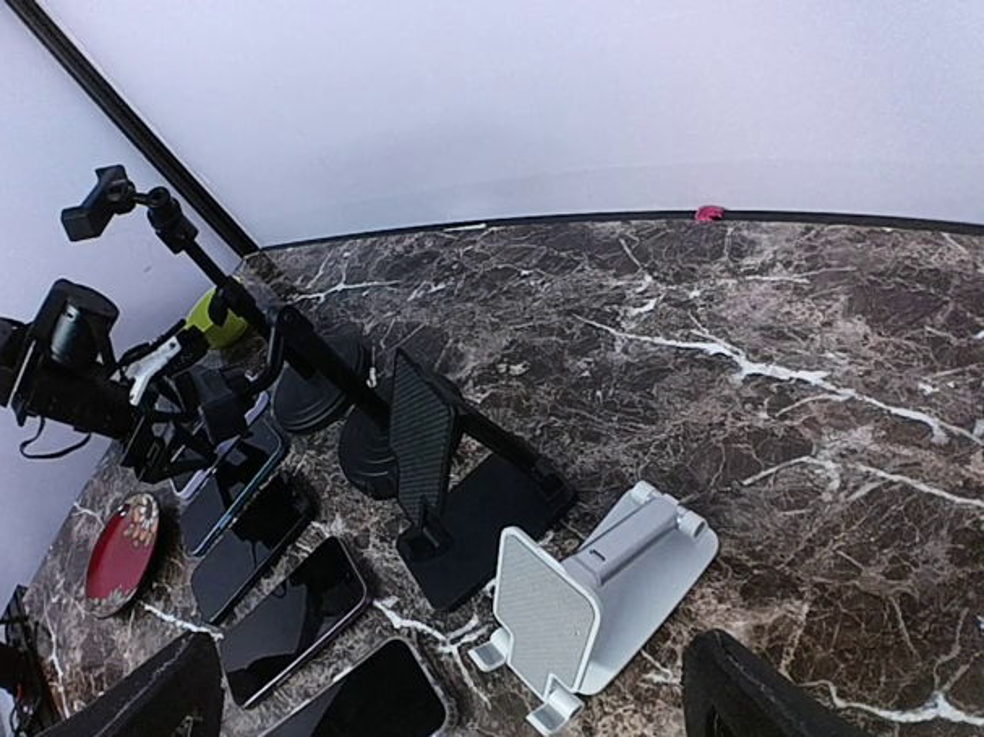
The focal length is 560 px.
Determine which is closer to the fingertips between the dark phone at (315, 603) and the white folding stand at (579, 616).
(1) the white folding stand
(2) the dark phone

1

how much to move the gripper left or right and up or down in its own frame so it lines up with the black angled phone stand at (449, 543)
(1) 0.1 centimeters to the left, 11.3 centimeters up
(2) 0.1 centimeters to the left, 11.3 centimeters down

2

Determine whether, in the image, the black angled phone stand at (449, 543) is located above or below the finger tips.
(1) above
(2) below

1

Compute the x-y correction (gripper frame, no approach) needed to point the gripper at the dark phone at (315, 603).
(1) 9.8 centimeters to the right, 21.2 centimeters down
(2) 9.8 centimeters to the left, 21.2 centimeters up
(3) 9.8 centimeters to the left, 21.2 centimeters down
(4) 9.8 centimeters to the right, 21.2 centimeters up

3

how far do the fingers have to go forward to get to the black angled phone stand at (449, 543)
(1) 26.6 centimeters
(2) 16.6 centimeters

2

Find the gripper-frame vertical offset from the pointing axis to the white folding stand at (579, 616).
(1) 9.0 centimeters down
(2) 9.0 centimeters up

1

